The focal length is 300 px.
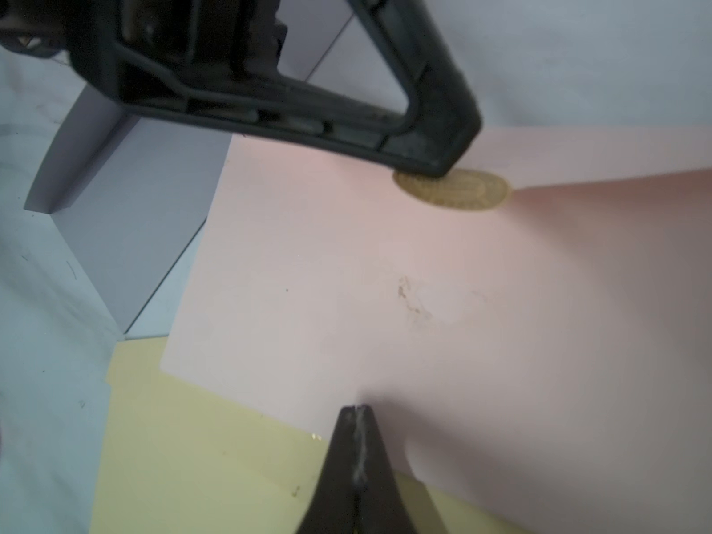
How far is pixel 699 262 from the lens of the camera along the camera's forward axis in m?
0.081

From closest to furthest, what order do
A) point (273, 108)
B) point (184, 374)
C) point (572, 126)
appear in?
1. point (273, 108)
2. point (572, 126)
3. point (184, 374)

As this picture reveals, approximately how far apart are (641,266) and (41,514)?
0.253m

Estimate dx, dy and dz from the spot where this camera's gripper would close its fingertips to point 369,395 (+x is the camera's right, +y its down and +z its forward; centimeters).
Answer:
(0.4, -0.7, 0.5)

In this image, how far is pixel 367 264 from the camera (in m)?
0.110

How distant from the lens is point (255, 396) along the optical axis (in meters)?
0.116

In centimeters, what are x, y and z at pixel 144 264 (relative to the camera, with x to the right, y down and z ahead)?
(-10.8, -0.2, 15.3)

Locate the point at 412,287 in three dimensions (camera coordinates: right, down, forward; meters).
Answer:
(0.019, 0.006, 0.103)

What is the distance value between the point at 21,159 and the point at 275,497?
11.70 inches

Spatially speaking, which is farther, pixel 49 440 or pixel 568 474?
pixel 49 440

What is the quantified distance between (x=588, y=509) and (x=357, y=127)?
0.357 ft

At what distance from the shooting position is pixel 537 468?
0.084m

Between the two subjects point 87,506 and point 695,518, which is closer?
point 695,518

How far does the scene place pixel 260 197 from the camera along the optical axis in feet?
0.440

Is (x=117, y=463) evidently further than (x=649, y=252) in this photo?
Yes

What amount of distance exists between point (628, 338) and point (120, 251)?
8.60 inches

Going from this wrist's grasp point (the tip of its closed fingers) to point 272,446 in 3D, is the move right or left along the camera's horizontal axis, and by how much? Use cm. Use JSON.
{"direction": "left", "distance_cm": 3.1}

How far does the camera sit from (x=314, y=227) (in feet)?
0.393

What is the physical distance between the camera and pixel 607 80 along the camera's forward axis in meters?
0.100

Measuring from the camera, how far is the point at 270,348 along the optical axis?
0.384 feet

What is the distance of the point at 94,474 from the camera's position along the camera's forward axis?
135mm

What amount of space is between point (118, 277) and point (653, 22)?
0.818ft

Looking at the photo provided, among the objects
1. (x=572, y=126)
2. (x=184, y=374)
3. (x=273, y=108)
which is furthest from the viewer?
(x=184, y=374)

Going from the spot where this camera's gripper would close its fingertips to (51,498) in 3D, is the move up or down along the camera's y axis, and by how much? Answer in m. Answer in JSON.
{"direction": "down", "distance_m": 0.051}

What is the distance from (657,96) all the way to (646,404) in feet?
0.288

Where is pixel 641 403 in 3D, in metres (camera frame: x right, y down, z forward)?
(0.075, 0.033, 0.080)

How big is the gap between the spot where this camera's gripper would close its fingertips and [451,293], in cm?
5.0
